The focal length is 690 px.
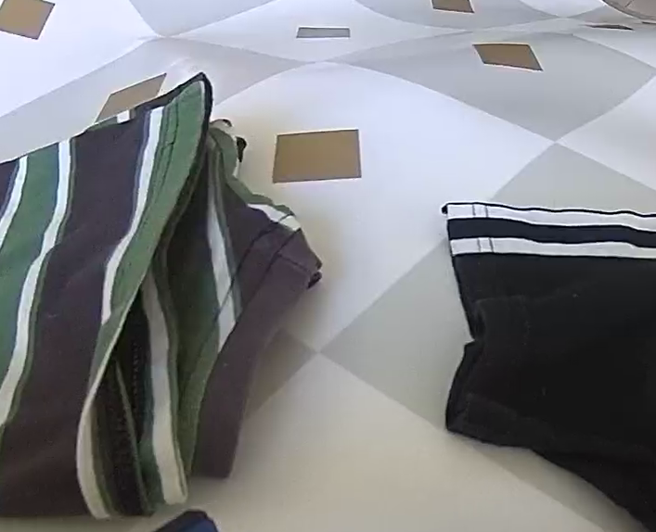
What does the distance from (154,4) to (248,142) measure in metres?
0.289

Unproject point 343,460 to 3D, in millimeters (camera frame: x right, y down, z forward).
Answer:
(4, 63, 221)

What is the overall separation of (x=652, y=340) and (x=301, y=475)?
139 mm

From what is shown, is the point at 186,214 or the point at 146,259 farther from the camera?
the point at 186,214

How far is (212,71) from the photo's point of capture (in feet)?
1.465

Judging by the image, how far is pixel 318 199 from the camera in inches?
12.64

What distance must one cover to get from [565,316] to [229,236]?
0.419 feet

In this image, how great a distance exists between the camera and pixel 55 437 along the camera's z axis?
19.6 centimetres

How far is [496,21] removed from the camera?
0.657 m

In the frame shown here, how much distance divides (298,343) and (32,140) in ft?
0.893

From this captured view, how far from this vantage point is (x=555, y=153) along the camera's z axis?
350 mm

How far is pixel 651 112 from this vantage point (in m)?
0.420

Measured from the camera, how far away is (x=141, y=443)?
189 mm

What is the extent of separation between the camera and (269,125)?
0.368 metres

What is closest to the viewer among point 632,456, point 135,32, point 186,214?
point 632,456

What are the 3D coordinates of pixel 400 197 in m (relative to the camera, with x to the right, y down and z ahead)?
(0.033, -0.032, 0.322)

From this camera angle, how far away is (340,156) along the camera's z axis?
13.66 inches

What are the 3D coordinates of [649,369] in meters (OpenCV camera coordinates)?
(0.116, 0.036, 0.230)

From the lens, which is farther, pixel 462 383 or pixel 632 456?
pixel 462 383

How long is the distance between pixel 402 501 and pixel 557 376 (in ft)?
0.232

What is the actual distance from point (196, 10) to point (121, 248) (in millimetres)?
401

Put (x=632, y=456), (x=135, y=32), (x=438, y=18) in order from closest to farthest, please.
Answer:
(x=632, y=456) < (x=135, y=32) < (x=438, y=18)

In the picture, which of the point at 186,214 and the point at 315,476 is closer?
the point at 315,476
